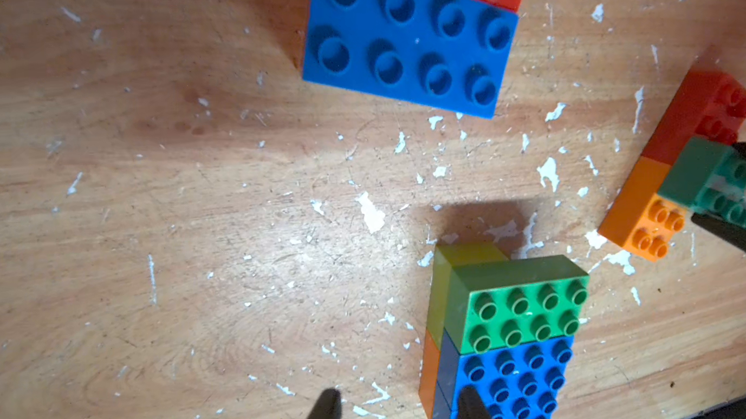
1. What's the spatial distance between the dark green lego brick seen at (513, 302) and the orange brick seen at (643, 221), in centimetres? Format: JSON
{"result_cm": 10.1}
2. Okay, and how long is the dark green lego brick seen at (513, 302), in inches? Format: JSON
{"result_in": 2.6}
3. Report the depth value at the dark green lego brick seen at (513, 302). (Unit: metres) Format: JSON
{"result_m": 0.157}
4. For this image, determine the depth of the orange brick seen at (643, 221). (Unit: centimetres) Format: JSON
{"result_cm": 20.1}
